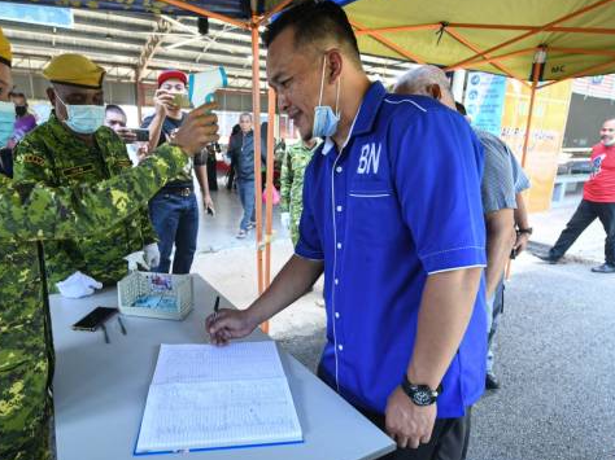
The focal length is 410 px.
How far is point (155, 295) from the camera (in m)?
1.445
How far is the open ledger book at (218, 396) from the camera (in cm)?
90.1
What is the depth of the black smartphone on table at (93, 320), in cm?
135.2
